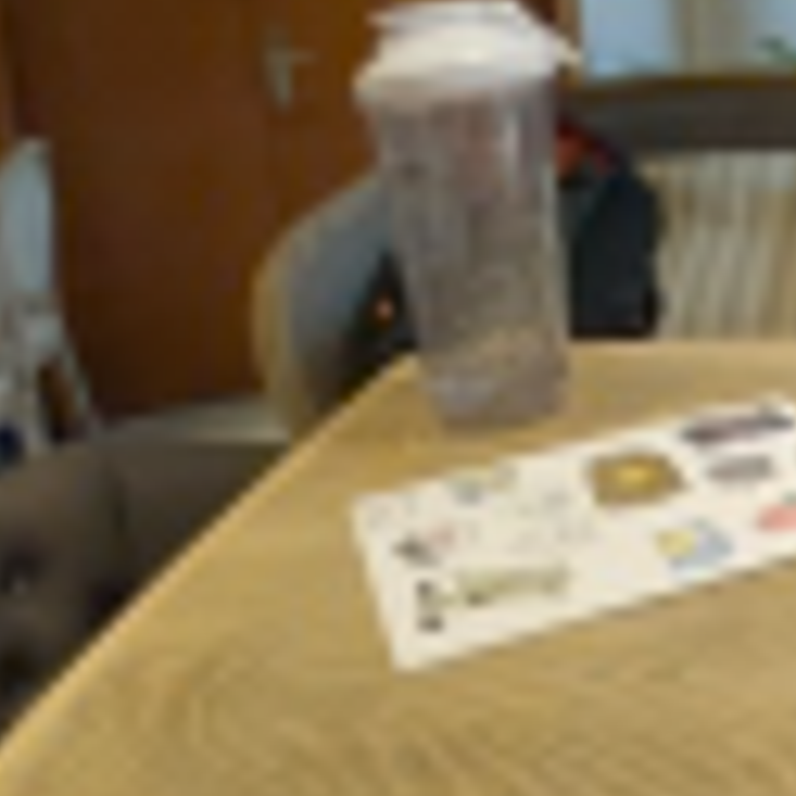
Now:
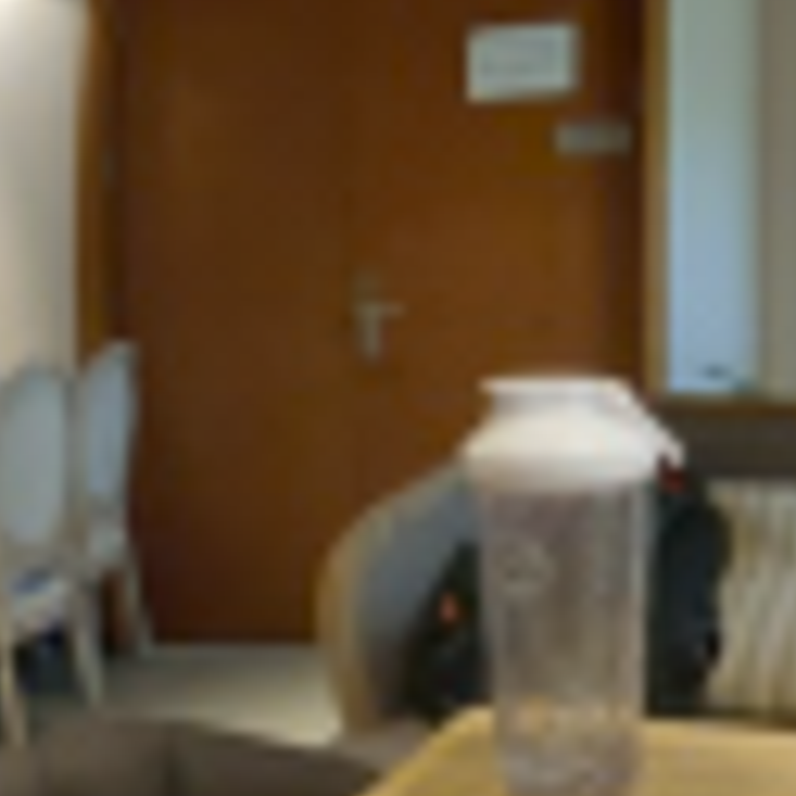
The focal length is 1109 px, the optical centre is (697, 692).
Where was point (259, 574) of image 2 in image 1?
[197, 332]
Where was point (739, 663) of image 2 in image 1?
[680, 320]
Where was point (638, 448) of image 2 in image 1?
[533, 53]
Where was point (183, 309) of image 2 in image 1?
[89, 96]
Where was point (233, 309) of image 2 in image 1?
[140, 85]
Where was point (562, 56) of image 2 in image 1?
out of view
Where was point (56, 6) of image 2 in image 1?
out of view
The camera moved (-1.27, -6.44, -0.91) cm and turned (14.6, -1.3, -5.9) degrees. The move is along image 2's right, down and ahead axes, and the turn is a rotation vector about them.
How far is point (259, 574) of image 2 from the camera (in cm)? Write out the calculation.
Same point in image 1: (197, 332)
Lens distortion: too large to triangulate
Estimated depth: about 348.7 cm
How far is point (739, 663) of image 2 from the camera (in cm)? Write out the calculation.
Same point in image 1: (680, 320)
Lens distortion: too large to triangulate
Estimated depth: about 135.5 cm
